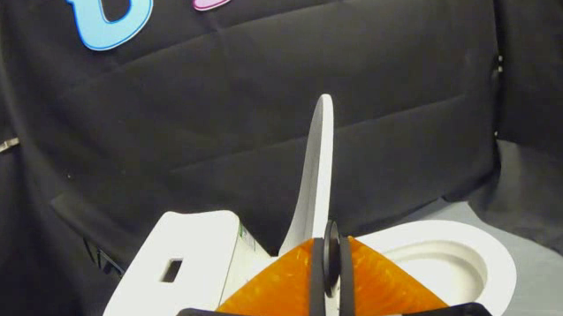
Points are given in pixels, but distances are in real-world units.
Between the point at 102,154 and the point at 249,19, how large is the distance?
754 mm

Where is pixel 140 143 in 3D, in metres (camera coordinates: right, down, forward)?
(-0.488, -0.037, 0.889)

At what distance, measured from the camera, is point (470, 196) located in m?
1.110

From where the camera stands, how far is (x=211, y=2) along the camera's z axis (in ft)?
2.183

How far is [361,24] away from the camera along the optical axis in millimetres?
689

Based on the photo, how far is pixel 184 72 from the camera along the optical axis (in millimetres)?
771

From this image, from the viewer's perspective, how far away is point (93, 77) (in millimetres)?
759

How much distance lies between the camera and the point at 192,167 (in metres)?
0.936

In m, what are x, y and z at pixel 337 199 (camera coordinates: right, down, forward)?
(0.194, 0.176, 1.004)

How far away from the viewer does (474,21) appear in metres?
0.657

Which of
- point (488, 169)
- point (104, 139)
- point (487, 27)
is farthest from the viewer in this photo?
point (488, 169)

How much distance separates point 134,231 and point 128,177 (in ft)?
1.092

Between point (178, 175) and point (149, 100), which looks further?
point (178, 175)

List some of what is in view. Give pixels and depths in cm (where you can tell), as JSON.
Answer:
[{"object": "black cloth wall", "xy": [307, 68], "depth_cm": 76.2}, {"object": "white toilet seat", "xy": [497, 266]}, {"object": "white tank", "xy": [174, 277], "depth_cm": 45.5}, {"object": "thin white toilet lid", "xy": [315, 184]}]

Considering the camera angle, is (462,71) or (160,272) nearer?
(160,272)

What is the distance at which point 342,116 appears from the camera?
83.5 centimetres

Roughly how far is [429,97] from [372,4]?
38.9 centimetres

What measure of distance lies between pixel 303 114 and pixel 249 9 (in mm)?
386
